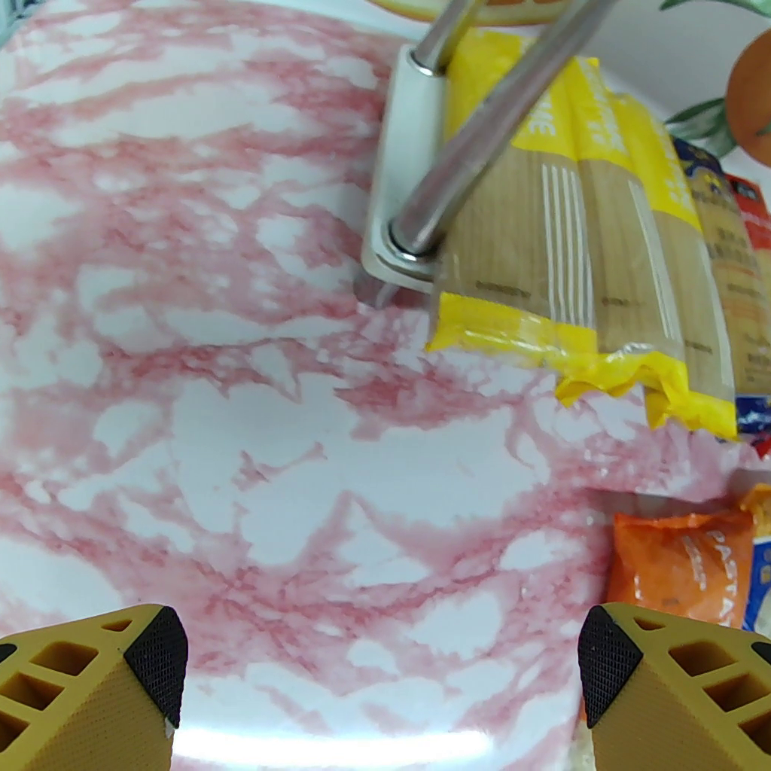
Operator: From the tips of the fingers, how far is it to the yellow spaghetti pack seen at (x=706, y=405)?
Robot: 25.9 centimeters
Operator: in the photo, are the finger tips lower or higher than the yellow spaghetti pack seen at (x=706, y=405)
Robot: lower
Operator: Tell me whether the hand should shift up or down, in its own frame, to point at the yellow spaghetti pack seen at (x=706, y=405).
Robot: down
